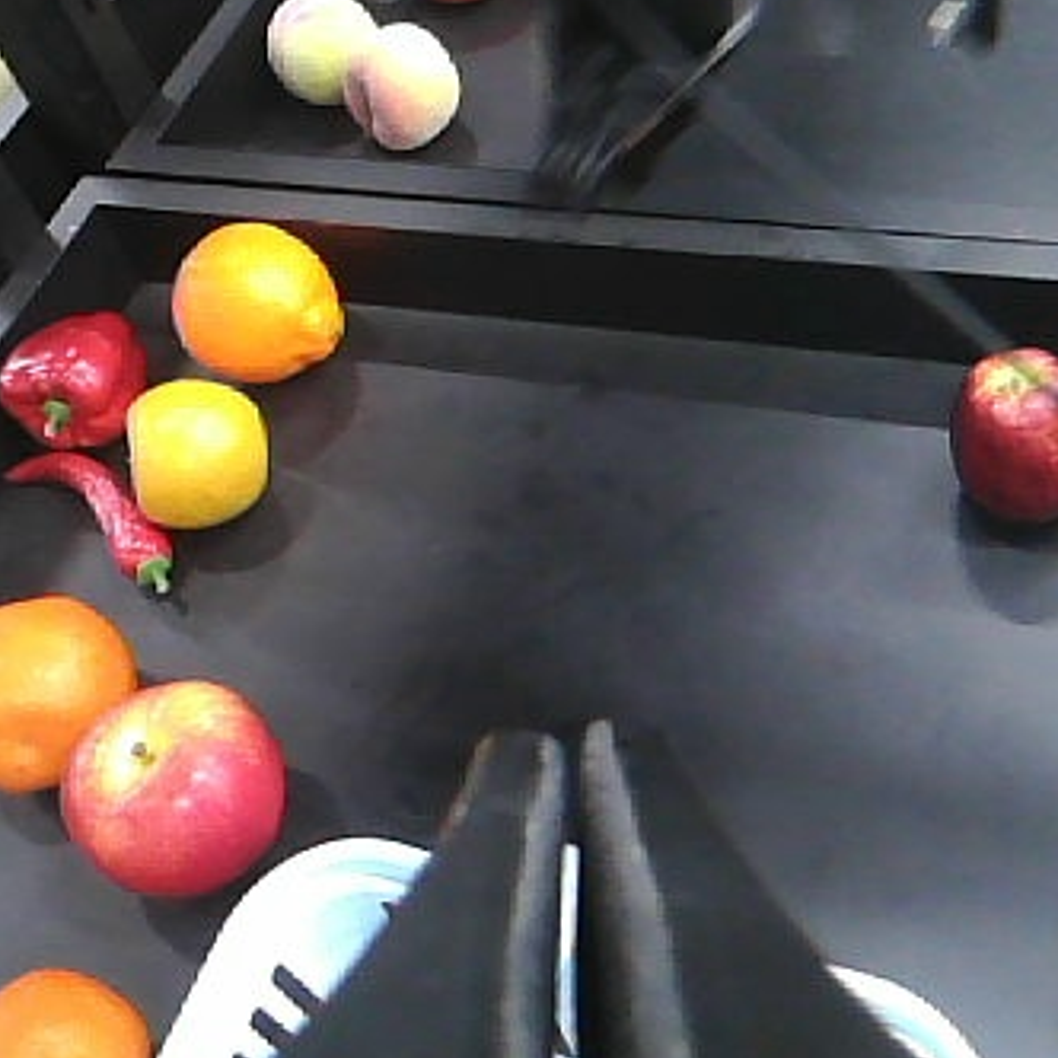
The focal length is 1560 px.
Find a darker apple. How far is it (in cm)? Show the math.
Pixel: (1027, 434)
Endpoints: (1007, 348), (1050, 521)
Size in the image = √((1050 − 1007)² + (521 − 348)²) = 178 px
Real size ≈ 8.4 cm
Distance = focal length × real size ÷ size in the image = 1560 × 8.4 ÷ 178 = 73.6 cm
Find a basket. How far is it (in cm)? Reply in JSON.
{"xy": [304, 970], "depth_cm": 59.5}
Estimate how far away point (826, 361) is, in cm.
86.5
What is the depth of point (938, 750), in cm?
70.5
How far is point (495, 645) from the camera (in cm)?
80.1
